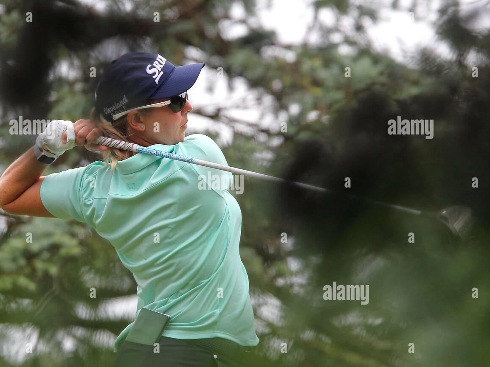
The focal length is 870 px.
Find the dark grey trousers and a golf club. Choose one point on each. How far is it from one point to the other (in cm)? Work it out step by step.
Dark grey trousers: at (172, 356), depth ≈ 197.4 cm
Golf club: at (443, 216), depth ≈ 232.0 cm
Gap across the image ≈ 77.2 cm
Depth gap = 232.0 − 197.4 = 34.6 cm
Distance = √(gap across the image² + depth gap²) = √(77.2² + 34.6²) = 84.6 cm
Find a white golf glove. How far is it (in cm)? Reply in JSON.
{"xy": [55, 138], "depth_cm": 202.2}
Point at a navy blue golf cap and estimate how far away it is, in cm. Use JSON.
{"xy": [141, 82], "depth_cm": 205.3}
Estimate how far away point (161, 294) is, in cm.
202.8
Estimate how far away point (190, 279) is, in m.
2.008
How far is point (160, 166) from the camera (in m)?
2.016
